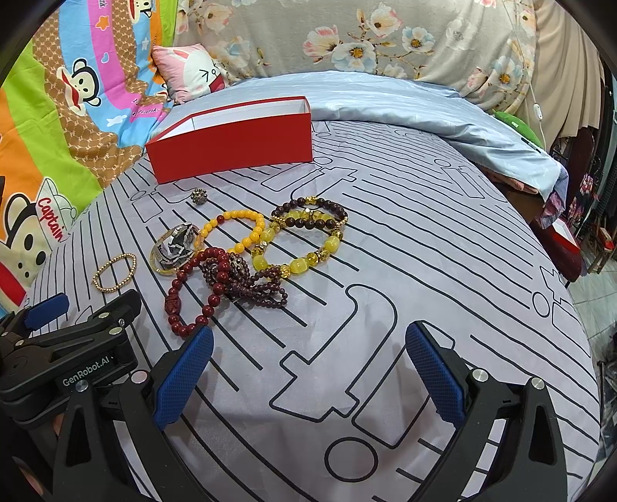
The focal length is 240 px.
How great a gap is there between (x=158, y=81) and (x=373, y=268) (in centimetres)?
111.3

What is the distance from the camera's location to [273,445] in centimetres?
9.0

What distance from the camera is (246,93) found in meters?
0.653

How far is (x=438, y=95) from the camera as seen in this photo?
812 millimetres

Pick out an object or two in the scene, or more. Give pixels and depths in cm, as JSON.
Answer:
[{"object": "bed", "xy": [424, 239], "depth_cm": 18.3}]

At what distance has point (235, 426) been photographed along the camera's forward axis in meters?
0.095

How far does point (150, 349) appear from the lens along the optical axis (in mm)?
124

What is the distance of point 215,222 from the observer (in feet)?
0.678

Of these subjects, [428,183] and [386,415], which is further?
[428,183]

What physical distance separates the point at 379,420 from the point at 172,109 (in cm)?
102.5

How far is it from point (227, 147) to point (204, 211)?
9.6cm

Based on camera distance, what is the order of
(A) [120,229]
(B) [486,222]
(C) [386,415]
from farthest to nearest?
(A) [120,229] → (B) [486,222] → (C) [386,415]

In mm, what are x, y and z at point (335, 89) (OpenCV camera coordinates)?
(81, -544, 621)

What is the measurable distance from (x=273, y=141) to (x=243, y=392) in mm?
263

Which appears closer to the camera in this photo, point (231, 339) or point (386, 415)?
point (386, 415)

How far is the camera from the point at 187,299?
15.4 cm

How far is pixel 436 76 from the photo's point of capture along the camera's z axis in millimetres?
807

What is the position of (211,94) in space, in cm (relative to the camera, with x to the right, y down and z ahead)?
(-43.3, -72.4, 79.7)
